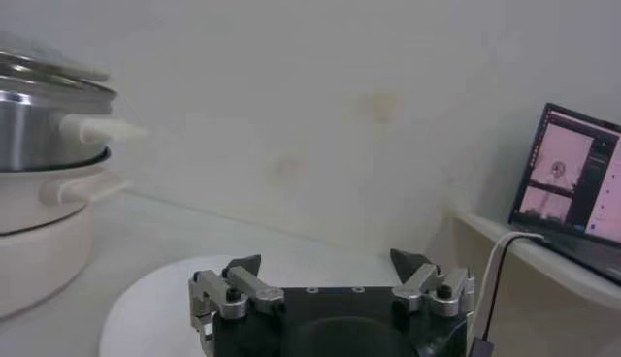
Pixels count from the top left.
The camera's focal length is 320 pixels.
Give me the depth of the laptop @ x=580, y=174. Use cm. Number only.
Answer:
67.2
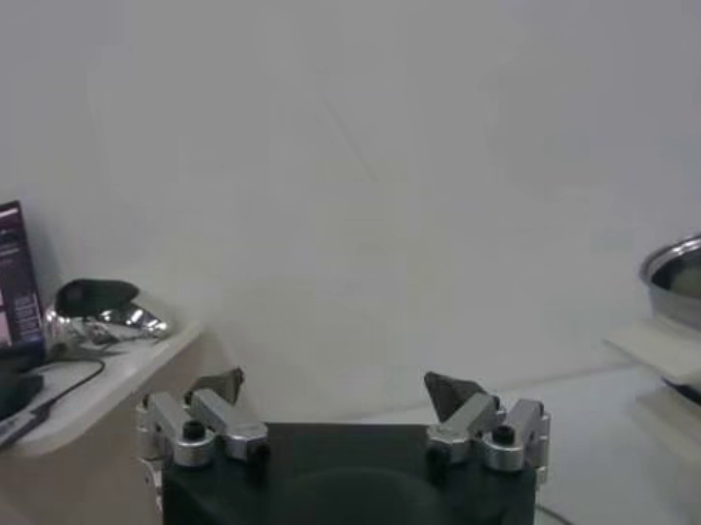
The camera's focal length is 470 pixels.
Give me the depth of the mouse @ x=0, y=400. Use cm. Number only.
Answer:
46.6
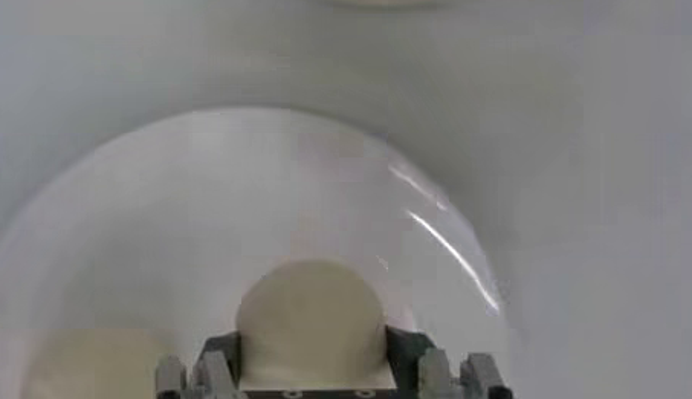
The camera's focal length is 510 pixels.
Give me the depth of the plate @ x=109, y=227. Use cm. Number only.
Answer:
26.9
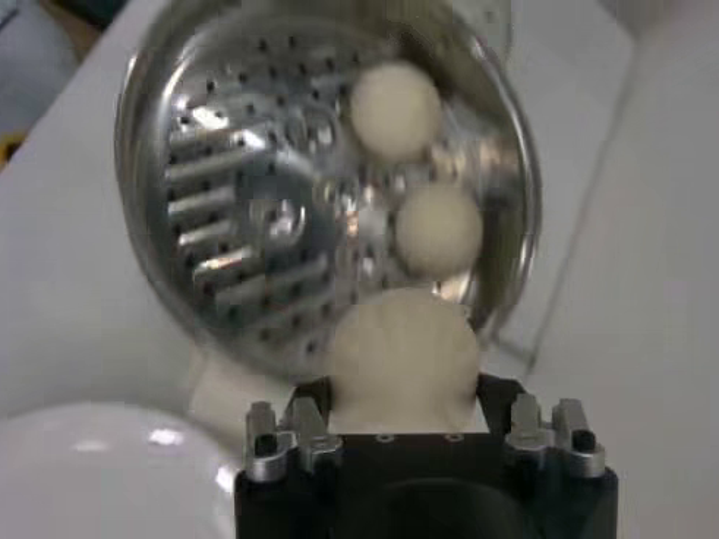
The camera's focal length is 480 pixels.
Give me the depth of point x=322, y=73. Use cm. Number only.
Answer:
39.8
